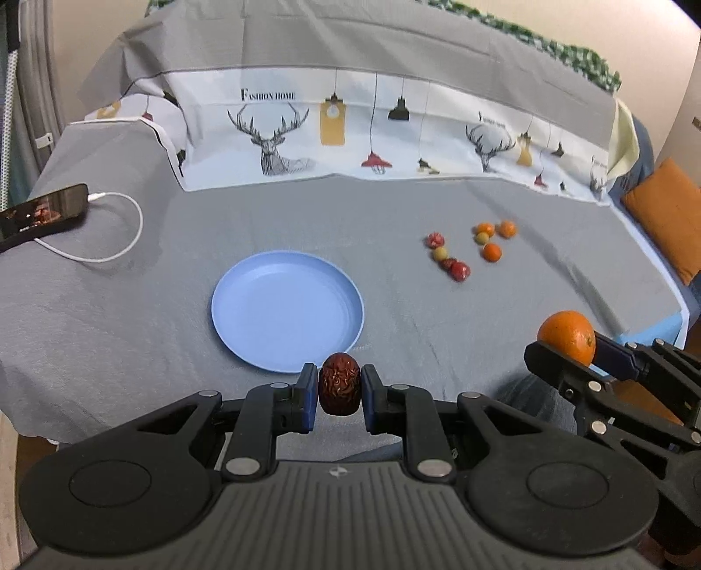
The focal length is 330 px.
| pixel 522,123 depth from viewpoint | 76.9 cm |
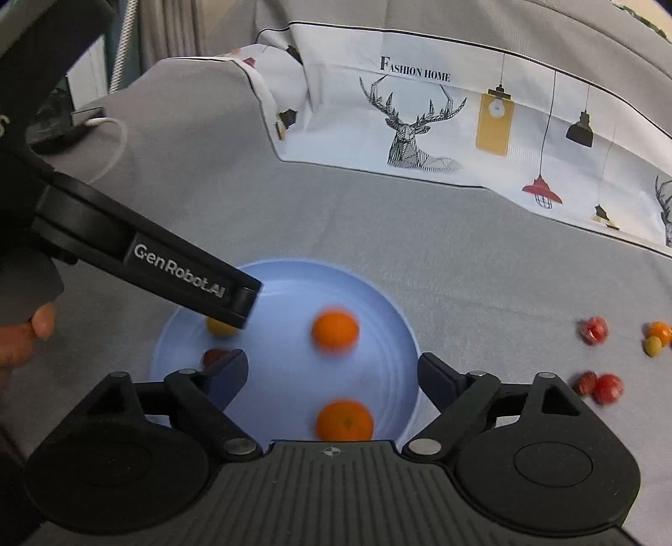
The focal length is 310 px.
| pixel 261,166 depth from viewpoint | 42.3 cm |
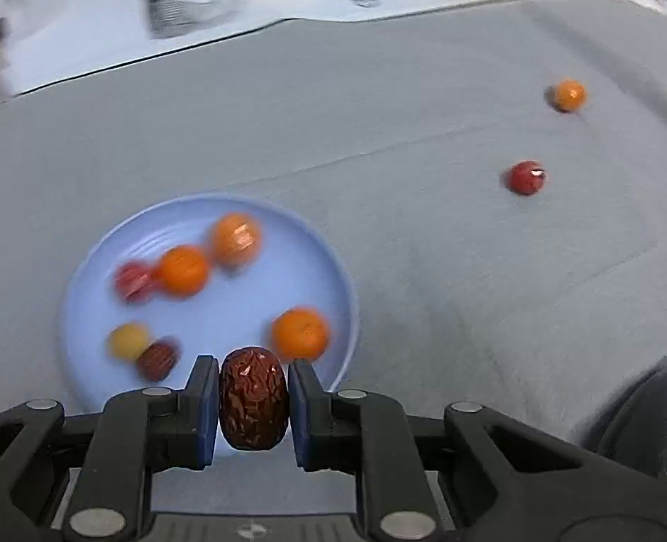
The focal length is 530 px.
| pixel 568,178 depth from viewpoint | 46.4 cm |
